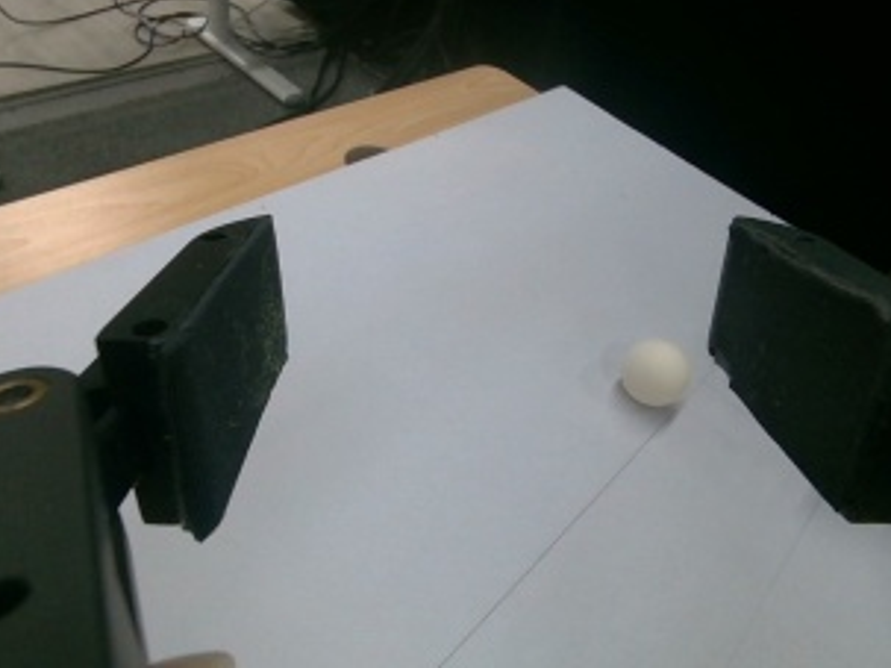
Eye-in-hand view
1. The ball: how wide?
About 4.3 centimeters, judging by the image.
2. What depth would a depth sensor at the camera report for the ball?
It's 38.4 centimeters away.
